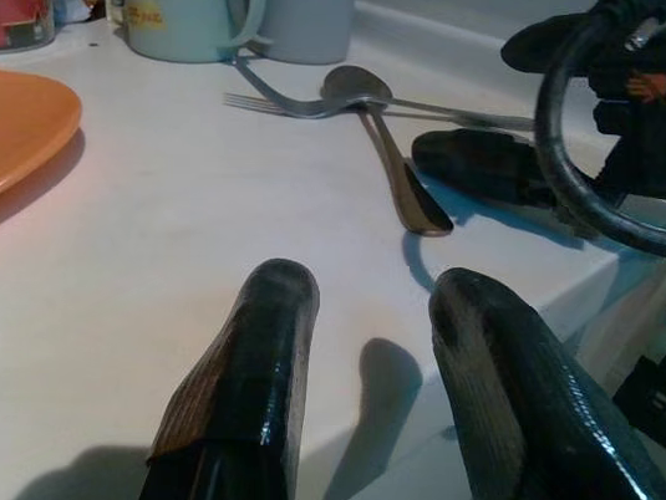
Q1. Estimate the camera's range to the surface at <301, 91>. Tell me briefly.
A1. The depth of the surface at <301, 91> is 31.7 cm.

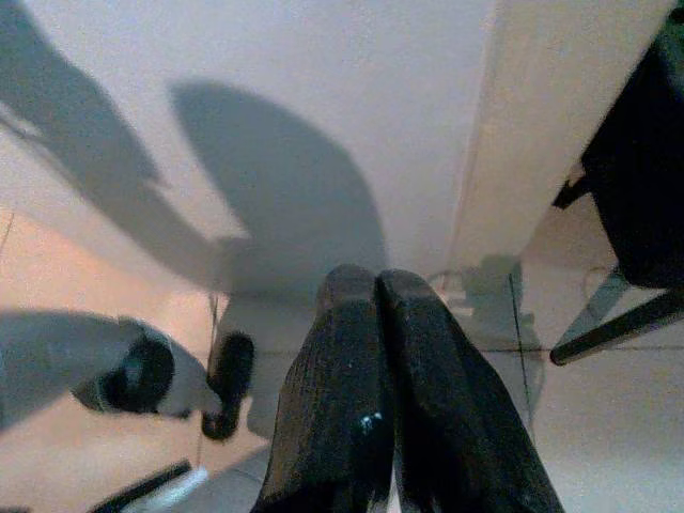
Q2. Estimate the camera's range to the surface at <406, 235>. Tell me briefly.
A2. The depth of the surface at <406, 235> is 53.5 cm.

